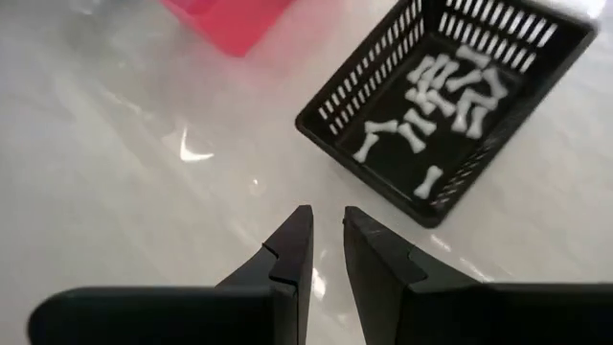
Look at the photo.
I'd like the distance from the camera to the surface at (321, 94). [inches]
It's 8.2 inches away.

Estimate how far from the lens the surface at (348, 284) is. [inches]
It's 8.5 inches away.

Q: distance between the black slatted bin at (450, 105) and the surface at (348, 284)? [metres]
Best guess: 0.146 metres.

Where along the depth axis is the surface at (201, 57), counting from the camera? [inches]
Roughly 11.6 inches.

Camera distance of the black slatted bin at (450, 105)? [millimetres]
Its depth is about 223 millimetres.

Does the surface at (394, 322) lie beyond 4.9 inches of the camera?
no

